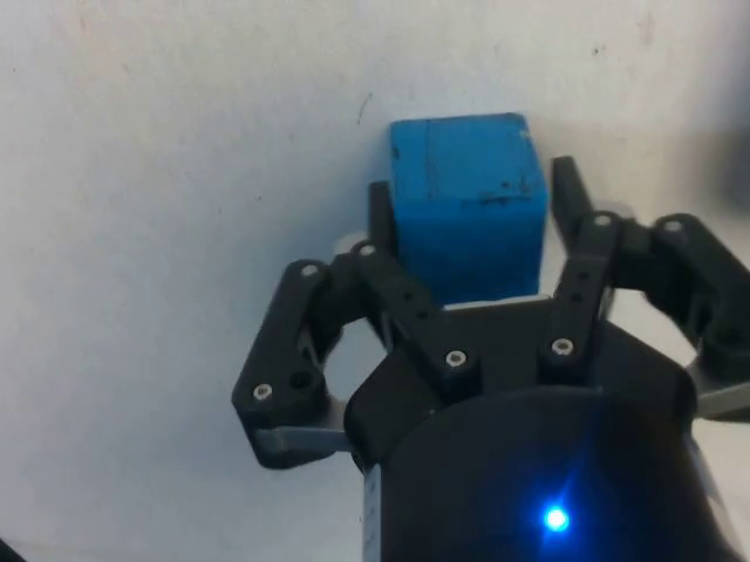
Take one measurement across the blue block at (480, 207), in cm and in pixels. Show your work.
Actual size ~ 4.7 cm
Endpoints: (395, 214), (546, 203)
Size in pixels = sqrt((546 - 395)**2 + (214 - 203)**2) = 151 px
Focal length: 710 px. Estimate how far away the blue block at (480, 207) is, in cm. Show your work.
Distance = focal length * actual size / size in pixels = 710 * 4.7 / 151 = 22.1 cm
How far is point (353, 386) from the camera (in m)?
0.366
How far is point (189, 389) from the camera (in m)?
0.367
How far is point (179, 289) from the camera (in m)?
0.319
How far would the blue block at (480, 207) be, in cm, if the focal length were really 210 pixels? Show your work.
Distance = focal length * actual size / size in pixels = 210 * 4.7 / 151 = 6.5 cm
